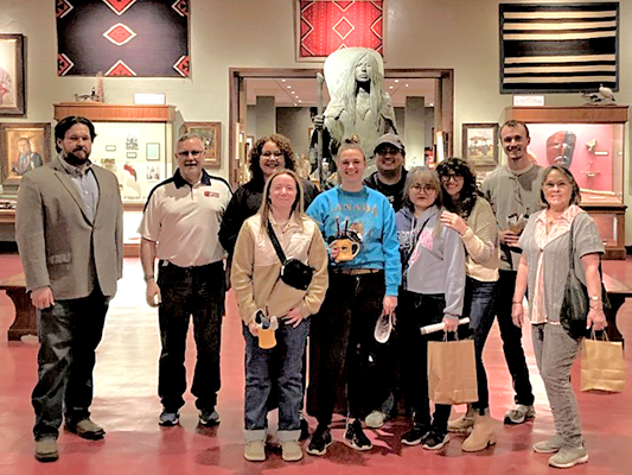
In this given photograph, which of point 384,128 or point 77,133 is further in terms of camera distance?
point 384,128

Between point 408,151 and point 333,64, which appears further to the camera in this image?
point 408,151

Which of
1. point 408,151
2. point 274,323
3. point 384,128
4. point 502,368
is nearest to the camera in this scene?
point 274,323

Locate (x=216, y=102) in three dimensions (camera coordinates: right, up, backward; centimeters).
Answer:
(-166, 224, -1551)

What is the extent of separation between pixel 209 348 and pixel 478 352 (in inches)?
57.6

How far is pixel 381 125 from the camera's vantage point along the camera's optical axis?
29.7ft

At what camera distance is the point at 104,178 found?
4956 mm

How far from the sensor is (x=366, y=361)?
482cm

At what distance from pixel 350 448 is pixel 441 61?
11.6 meters

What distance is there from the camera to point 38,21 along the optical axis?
15.4m

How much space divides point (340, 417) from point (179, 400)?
916mm

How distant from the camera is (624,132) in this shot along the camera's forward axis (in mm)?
15030

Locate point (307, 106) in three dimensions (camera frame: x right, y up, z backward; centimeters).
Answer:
(-28, 450, -3203)

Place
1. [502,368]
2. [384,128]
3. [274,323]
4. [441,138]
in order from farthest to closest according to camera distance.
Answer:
[441,138] > [384,128] > [502,368] > [274,323]

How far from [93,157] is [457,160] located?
1104 cm

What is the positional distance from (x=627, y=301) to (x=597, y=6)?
22.9 ft

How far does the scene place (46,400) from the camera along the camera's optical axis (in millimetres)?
4623

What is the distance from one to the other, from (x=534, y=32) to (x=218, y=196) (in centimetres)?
1136

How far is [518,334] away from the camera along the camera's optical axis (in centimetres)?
524

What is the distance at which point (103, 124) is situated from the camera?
14.9 meters

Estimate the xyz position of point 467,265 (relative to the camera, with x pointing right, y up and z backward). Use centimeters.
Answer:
(79, -14, -485)

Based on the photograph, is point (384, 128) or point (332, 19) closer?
point (384, 128)

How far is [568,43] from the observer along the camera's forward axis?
1524cm
